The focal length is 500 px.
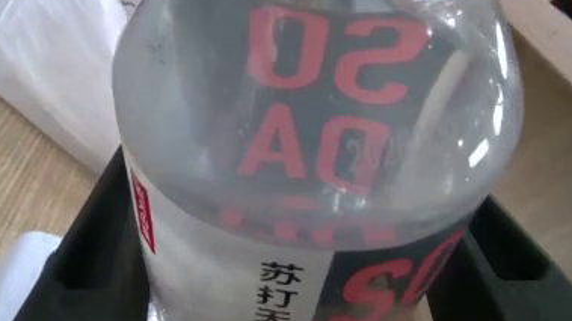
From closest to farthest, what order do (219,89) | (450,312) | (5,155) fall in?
(219,89)
(450,312)
(5,155)

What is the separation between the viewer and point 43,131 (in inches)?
11.60

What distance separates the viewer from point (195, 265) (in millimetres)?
78

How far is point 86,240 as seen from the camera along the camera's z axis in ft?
0.283

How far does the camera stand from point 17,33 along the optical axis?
27.1 cm

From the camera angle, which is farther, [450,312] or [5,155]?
[5,155]

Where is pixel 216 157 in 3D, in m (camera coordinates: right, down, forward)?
(-0.010, 0.000, 0.066)

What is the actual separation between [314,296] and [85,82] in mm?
237

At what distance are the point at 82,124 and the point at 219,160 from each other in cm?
24.2

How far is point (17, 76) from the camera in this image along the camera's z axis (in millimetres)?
275

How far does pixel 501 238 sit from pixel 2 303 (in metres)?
0.156

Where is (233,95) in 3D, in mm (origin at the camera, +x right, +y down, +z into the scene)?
(-7, -8, 64)

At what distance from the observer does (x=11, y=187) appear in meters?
0.254

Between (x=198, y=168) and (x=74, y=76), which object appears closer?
(x=198, y=168)

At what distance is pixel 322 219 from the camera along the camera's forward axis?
0.066 m

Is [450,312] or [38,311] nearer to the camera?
[38,311]

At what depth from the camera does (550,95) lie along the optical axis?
0.355m

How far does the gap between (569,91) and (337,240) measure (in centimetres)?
31.6

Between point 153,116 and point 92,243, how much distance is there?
3.4cm

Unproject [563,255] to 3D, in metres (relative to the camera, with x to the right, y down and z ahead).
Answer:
(0.191, 0.066, 0.363)

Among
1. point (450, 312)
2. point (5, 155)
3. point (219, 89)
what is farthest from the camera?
point (5, 155)

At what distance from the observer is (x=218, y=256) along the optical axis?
2.91 inches

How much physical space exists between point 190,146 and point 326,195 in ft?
0.064
